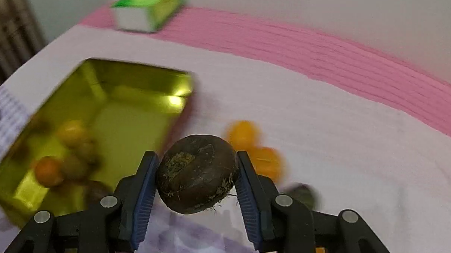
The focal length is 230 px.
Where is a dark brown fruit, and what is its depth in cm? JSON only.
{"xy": [197, 171], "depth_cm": 9.2}
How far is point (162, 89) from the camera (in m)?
0.284
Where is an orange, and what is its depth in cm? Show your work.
Pixel: (243, 134)
Opposite edges: (226, 135), (259, 135)
Apparent size = 259 - 226 = 33 px
Physical size ≈ 3.2 cm
Distance = focal length * physical size / apparent size = 230 * 3.2 / 33 = 22.3 cm
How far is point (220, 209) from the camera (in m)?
0.190
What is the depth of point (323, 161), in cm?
20.8
